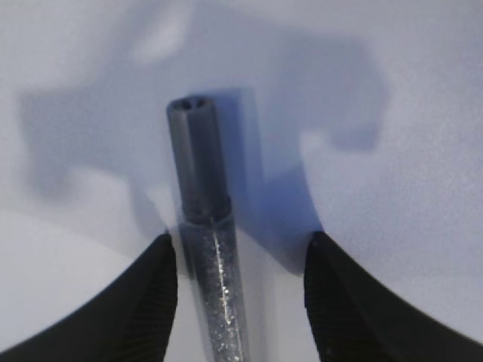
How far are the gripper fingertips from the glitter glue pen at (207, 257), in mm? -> roughly 16 mm
